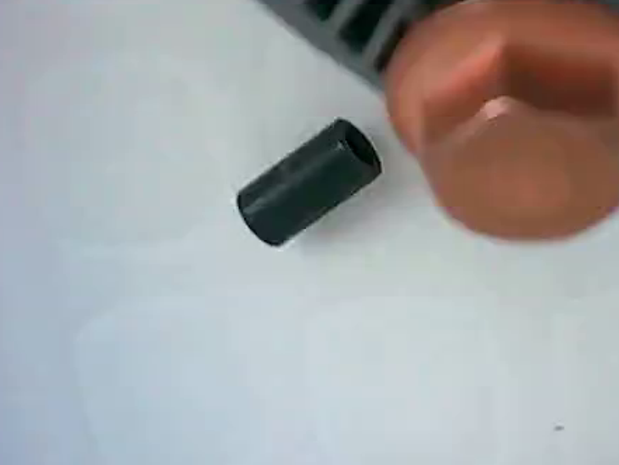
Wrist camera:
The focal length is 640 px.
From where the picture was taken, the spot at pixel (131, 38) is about 0.323 meters away.
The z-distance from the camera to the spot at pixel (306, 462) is 0.303 meters.
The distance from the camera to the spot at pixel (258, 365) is 0.308 meters.
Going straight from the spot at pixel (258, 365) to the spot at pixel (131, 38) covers 0.172 meters.
